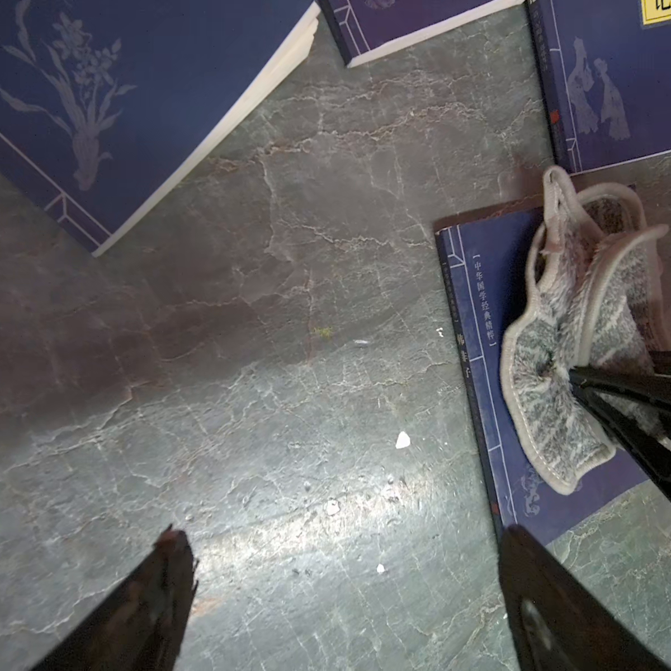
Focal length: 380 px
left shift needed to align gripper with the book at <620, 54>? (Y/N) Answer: N.
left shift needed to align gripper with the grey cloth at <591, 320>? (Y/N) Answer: N.
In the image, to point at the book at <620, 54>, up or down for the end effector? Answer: Up.
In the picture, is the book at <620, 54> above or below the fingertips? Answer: Above.
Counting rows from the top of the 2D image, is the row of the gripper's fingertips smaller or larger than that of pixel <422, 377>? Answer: Larger.
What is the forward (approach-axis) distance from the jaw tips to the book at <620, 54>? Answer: 0.232 m.
